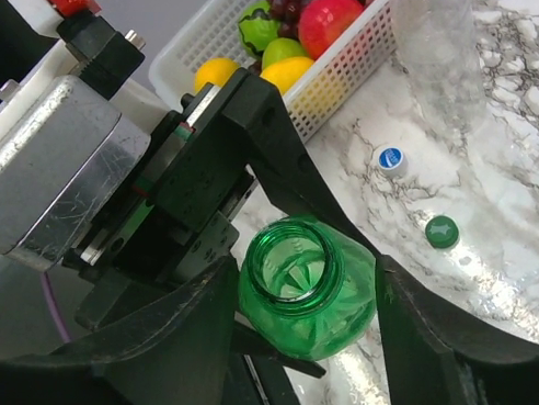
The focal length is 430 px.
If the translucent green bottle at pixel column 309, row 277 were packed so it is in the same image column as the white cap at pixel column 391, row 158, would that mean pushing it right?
yes
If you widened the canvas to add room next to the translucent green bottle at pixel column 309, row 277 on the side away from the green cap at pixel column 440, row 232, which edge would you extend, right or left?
left
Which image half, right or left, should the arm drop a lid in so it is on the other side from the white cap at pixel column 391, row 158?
left
